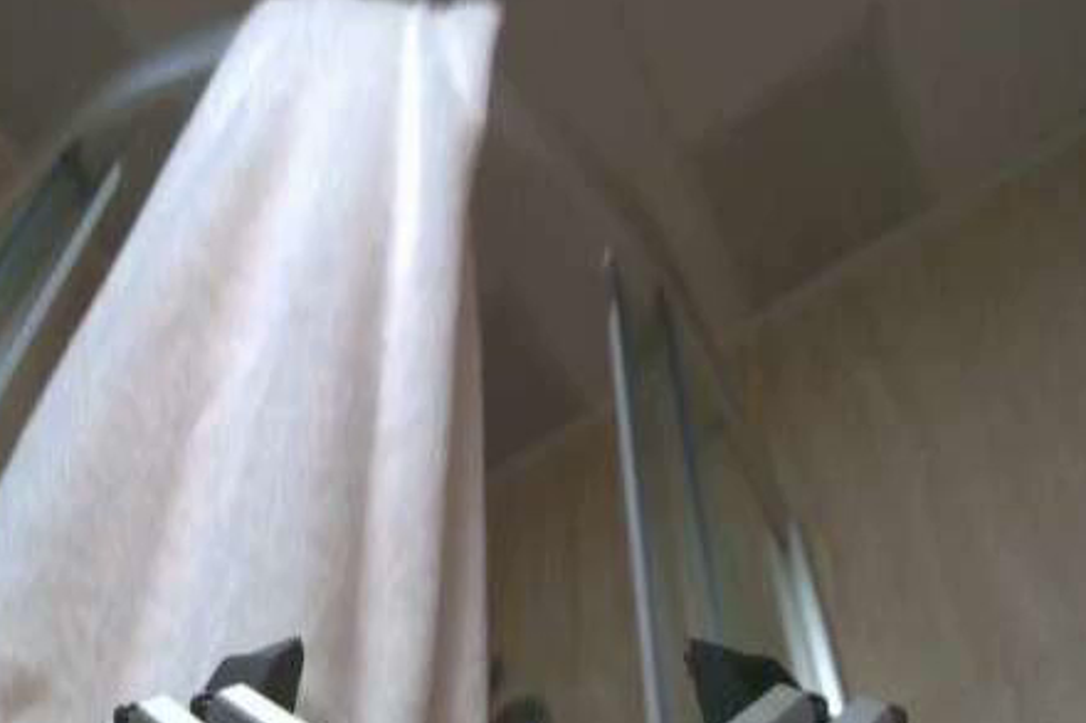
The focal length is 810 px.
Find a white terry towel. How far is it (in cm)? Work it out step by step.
Position in the image: (245, 470)
Edges: (23, 437), (485, 688)
Apparent size = sqrt((485 - 23)^2 + (688 - 437)^2) = 526 px
Physical size: about 22.6 cm
Distance from the camera = focal length * physical size / apparent size = 810 * 22.6 / 526 = 34.8 cm
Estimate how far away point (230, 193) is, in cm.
50.8
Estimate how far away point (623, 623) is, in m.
1.208
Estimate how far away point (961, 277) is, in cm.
114.7
